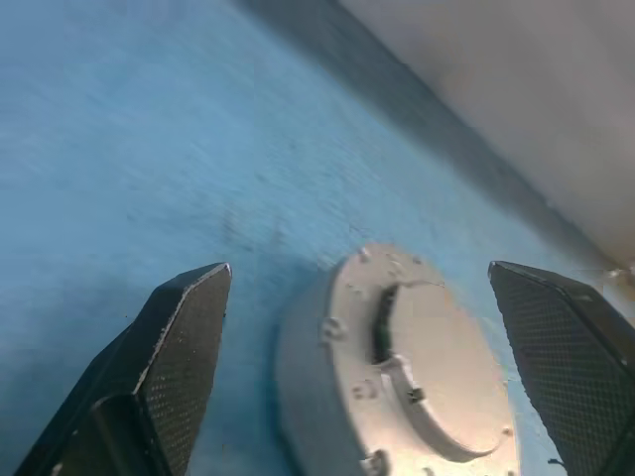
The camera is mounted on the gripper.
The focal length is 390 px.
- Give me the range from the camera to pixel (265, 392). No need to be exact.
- approximately 14 cm
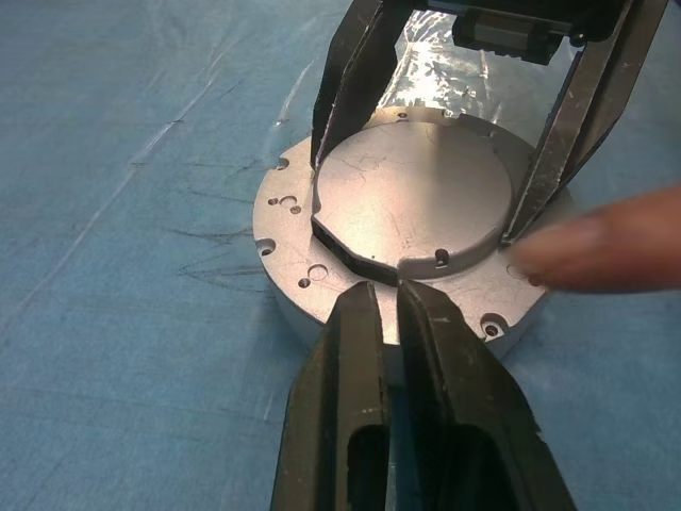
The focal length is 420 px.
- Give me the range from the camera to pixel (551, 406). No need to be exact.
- approximately 12 cm
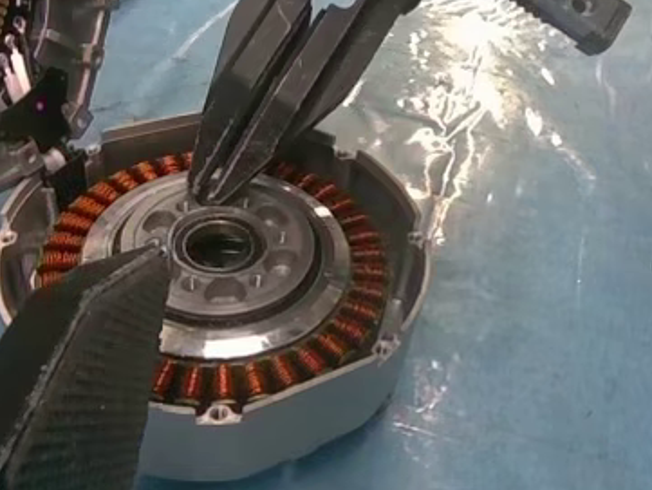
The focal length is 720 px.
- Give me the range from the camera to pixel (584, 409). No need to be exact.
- approximately 18 cm
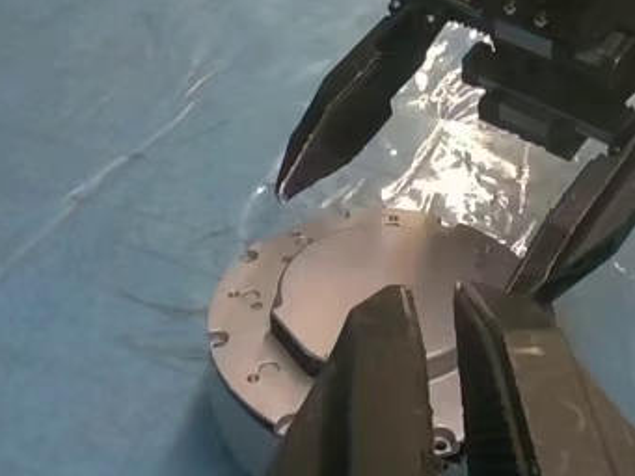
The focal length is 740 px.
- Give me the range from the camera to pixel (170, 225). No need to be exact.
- approximately 29 cm
